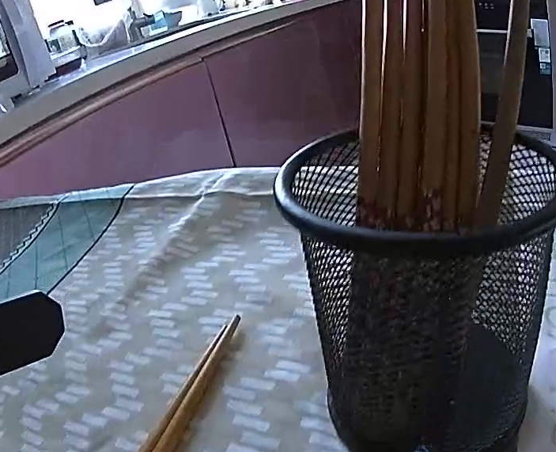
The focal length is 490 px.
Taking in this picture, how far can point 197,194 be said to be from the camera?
371 mm

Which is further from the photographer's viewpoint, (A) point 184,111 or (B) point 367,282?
(A) point 184,111

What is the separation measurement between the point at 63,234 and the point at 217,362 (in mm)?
236

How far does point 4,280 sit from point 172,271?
0.530 feet

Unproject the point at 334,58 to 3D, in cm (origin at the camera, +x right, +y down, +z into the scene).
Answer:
(23.8, -69.1, 190.0)

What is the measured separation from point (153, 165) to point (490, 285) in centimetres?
96.5

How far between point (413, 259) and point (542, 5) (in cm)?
229.3

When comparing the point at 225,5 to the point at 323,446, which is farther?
the point at 225,5

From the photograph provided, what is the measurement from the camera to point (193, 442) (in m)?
0.183

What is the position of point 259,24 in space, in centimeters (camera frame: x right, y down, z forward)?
(-4.2, -61.0, 137.2)

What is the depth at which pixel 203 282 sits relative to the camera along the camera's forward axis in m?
0.287

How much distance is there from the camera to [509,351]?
0.128m

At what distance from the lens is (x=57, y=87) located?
809 mm

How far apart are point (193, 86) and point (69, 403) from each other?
1003 millimetres

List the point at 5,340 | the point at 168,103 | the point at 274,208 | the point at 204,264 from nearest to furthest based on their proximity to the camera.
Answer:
the point at 5,340 < the point at 204,264 < the point at 274,208 < the point at 168,103

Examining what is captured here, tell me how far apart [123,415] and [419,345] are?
0.146m

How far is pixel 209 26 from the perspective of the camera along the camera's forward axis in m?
1.184

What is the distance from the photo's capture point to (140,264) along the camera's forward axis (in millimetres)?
312

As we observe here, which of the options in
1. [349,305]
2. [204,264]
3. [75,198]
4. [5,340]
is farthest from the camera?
[75,198]

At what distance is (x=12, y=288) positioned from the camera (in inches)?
13.22

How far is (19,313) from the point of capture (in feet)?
0.369

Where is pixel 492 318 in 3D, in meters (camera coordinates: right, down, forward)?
(0.057, 0.022, 0.118)

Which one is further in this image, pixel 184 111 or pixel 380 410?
pixel 184 111
